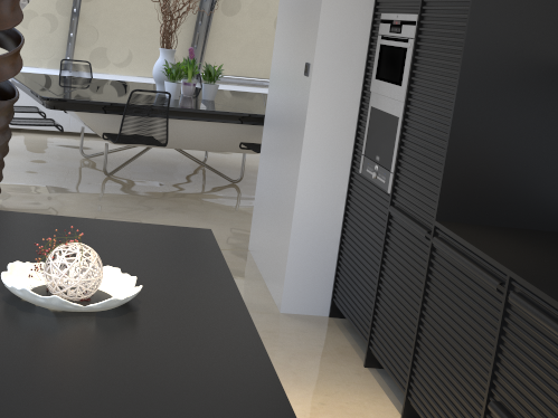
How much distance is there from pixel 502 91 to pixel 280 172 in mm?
2176

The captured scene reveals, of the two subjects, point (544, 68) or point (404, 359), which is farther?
point (404, 359)

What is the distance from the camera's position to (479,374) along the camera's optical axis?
3446mm

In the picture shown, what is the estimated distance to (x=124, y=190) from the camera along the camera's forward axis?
27.9 ft

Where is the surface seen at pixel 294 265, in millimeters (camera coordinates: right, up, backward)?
(83, -309, -5432)

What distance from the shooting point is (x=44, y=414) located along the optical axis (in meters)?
1.66

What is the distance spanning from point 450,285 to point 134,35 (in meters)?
8.73

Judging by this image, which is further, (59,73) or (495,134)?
(59,73)

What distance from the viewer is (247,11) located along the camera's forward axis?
12197 millimetres

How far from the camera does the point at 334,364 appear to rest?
4736mm

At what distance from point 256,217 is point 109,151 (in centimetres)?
363

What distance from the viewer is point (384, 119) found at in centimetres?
485

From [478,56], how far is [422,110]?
471mm

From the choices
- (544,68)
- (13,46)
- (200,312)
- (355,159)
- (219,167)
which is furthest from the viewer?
(219,167)

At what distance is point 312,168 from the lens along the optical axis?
17.5 ft

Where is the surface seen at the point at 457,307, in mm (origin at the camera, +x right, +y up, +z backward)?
(652, -364, -3693)

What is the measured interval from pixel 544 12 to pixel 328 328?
2107 mm

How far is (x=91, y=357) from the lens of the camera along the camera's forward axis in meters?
1.96

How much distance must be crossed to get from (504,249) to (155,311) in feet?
5.50

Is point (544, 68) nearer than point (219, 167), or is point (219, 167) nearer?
point (544, 68)

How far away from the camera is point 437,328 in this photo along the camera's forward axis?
3.87 meters

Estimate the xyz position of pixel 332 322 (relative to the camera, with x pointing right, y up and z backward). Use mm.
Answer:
(290, -619, -5426)

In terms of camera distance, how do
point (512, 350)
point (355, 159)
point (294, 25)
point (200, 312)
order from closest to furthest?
point (200, 312), point (512, 350), point (355, 159), point (294, 25)
